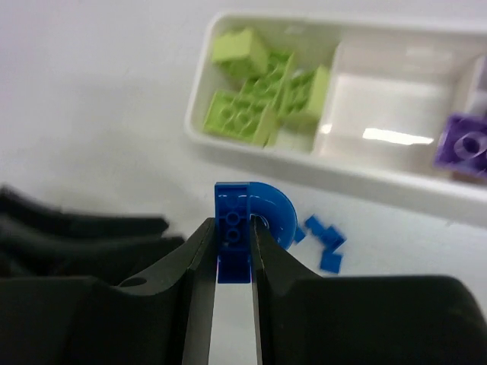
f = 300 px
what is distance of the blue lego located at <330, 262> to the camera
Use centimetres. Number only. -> 23.8
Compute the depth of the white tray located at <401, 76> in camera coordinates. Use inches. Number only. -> 8.9
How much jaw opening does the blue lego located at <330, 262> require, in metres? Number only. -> 0.015
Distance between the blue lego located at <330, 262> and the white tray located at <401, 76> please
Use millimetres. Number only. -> 153
